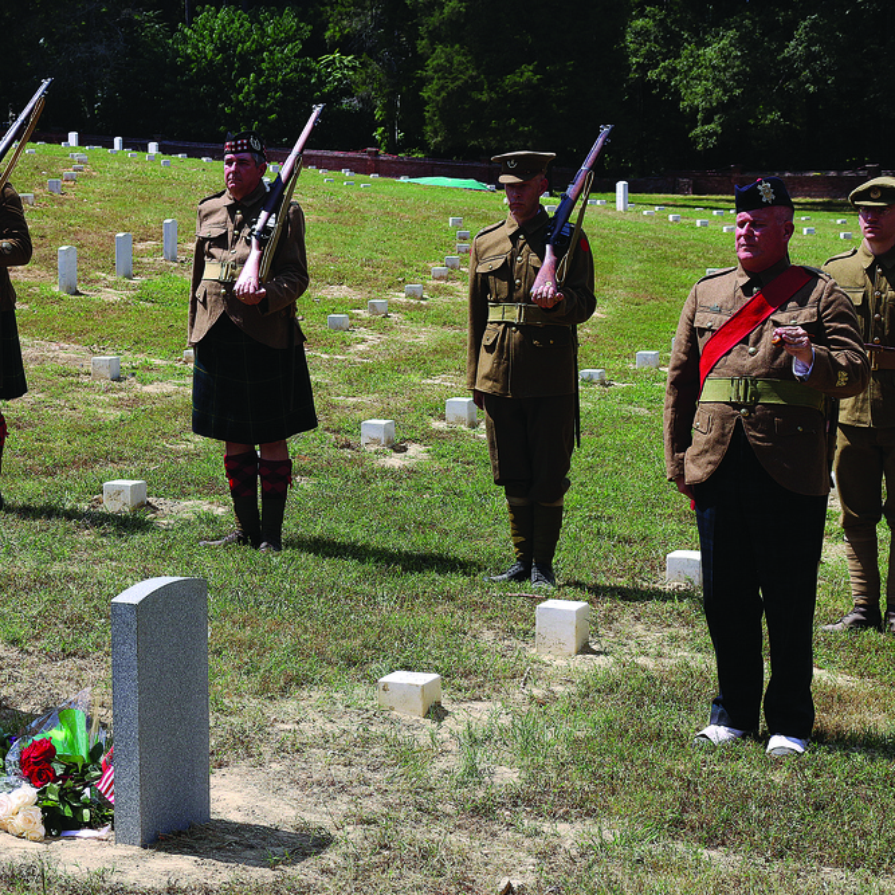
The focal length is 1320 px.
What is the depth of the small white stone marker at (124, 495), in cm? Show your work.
Edge pixels: (101, 495), (147, 495)
Physical size parallel to the image plane ≈ 31.2 cm
Size in pixels = 147 − 101 = 46 px
Distance from the camera = focal length × physical size ÷ size in pixels = 1320 × 31.2 ÷ 46 = 895.3 cm
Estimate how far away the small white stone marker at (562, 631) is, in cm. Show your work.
Edge pixels: (562, 599), (562, 655)
Physical size parallel to the image plane ≈ 28.1 cm
Size in pixels = 655 − 599 = 56 px
Distance from the camera = focal length × physical size ÷ size in pixels = 1320 × 28.1 ÷ 56 = 662.4 cm
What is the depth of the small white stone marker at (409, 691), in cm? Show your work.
Edge pixels: (377, 693), (440, 693)
Physical size parallel to the image plane ≈ 27.6 cm
Size in pixels = 440 − 377 = 63 px
Distance from the camera = focal length × physical size ÷ size in pixels = 1320 × 27.6 ÷ 63 = 578.3 cm
